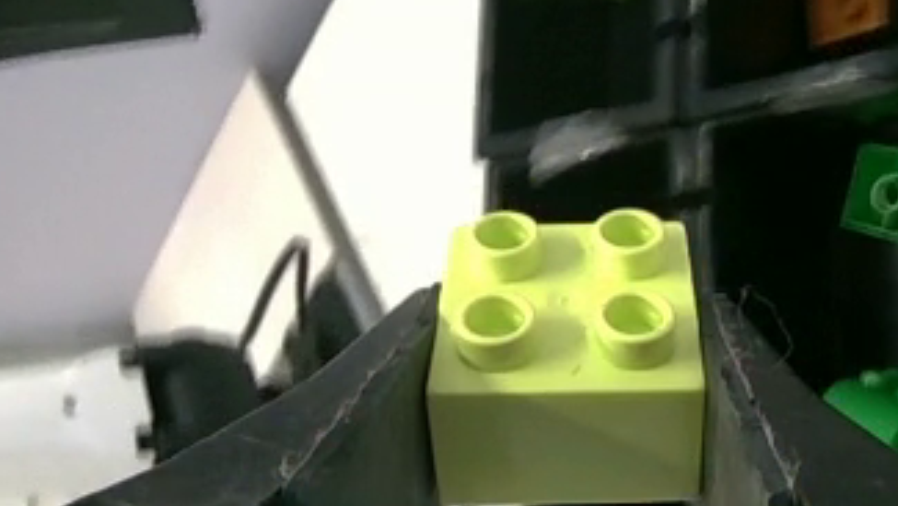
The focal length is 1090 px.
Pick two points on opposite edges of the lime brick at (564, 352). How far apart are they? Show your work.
True size ~ 3.7 cm
Opposite edges: (562, 226), (568, 505)
Apparent size = sqrt((568 - 562)**2 + (505 - 226)**2) = 279 px
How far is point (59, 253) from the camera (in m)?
0.860
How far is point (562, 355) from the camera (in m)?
0.130
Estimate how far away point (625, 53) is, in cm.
53.3
